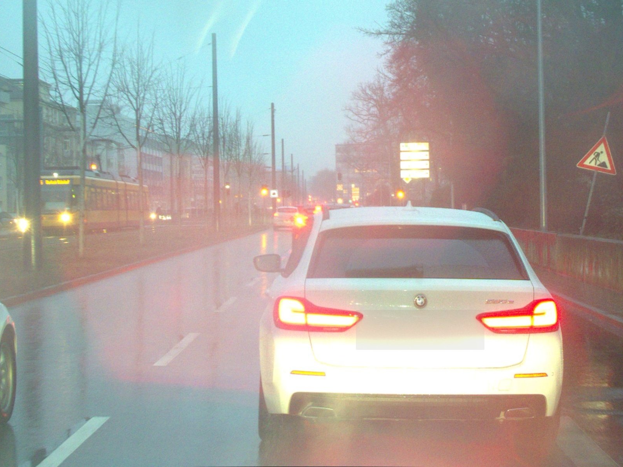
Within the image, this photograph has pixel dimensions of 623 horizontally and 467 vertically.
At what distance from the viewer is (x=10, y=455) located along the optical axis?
26.8 feet

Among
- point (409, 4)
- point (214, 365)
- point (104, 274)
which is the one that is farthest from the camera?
point (104, 274)

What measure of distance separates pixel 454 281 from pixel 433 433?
81 cm

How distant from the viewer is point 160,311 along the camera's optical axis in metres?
7.09

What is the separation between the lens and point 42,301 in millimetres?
20197

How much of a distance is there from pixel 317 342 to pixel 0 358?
2378 mm

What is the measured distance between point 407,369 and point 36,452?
2.48m

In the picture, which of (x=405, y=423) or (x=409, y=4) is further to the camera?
(x=409, y=4)

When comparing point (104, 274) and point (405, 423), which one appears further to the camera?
point (104, 274)

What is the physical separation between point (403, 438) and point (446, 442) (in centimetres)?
22

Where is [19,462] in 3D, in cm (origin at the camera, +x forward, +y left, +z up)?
(772, 169, -132)

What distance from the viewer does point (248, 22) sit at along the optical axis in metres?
16.8

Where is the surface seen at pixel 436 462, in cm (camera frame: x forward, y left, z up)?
(703, -66, -120)

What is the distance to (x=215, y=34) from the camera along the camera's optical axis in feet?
55.3

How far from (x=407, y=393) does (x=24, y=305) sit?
12876 millimetres

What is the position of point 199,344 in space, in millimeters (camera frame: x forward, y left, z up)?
(7075, 591, -588)

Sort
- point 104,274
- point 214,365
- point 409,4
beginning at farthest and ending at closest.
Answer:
point 104,274, point 409,4, point 214,365

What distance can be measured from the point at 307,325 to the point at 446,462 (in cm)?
102

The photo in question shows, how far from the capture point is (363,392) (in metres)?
7.06

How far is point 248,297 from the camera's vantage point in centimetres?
716

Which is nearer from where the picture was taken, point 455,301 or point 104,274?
point 455,301

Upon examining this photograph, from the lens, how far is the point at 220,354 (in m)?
7.07

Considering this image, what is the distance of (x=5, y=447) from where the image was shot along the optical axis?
26.5 feet
